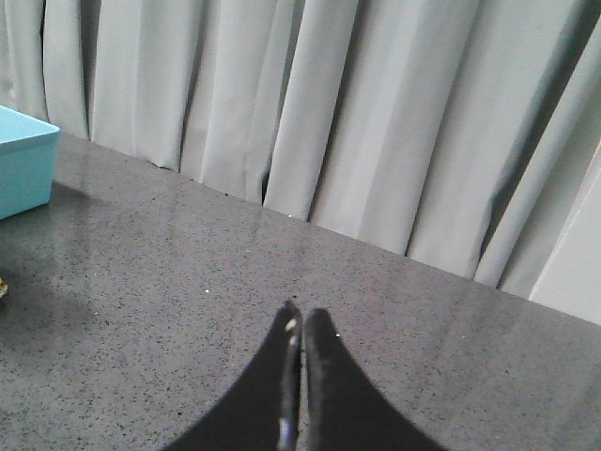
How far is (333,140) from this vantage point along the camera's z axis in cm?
71.5

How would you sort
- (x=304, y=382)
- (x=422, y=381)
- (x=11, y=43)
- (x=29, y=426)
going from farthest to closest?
(x=11, y=43), (x=422, y=381), (x=29, y=426), (x=304, y=382)

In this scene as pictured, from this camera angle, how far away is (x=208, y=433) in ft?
0.210

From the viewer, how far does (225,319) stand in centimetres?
48.8

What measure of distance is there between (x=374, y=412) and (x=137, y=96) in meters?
0.774

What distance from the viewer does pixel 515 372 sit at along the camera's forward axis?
52.1cm

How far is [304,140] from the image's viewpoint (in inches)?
27.43

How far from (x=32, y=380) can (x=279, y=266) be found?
0.308 meters

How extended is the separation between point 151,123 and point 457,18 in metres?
0.499

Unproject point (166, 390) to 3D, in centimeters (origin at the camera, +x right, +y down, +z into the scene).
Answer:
(-11.6, 14.7, 39.0)

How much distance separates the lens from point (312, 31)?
0.627 m

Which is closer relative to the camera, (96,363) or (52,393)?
(52,393)

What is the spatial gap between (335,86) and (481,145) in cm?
22.1

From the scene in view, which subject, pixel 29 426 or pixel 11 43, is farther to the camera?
pixel 11 43

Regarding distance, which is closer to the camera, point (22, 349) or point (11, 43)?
point (22, 349)

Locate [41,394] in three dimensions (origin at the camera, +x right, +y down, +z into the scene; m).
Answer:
(-0.204, 0.138, 0.360)

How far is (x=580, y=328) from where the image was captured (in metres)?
0.643

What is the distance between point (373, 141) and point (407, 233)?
15.4 cm

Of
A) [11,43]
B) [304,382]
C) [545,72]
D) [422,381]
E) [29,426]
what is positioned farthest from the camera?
[11,43]

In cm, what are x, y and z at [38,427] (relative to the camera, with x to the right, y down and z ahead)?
(-19.2, 15.4, 33.5)

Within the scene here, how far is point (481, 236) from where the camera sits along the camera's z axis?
2.221 ft

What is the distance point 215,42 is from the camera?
2.363 ft

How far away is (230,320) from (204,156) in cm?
35.3
